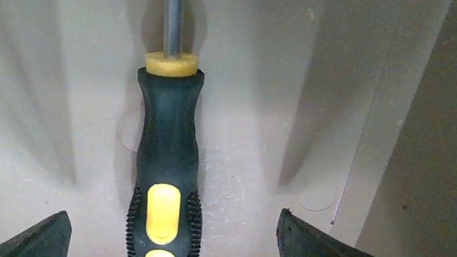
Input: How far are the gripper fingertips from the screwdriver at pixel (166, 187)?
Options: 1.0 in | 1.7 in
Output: 1.0 in
